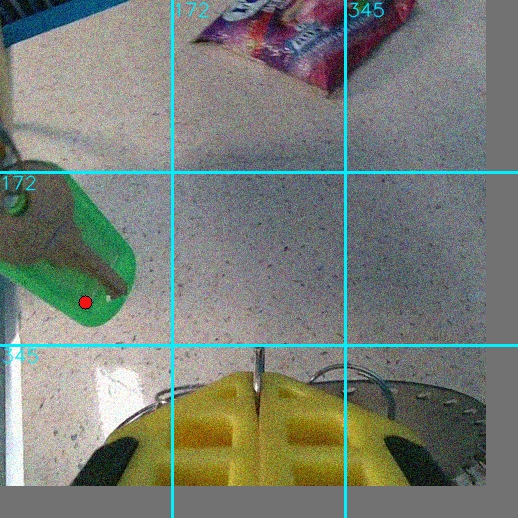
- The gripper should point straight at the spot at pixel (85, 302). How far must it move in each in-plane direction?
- Left: 0.036 meters, then up: 0.026 meters
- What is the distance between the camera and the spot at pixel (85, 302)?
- 0.082 meters
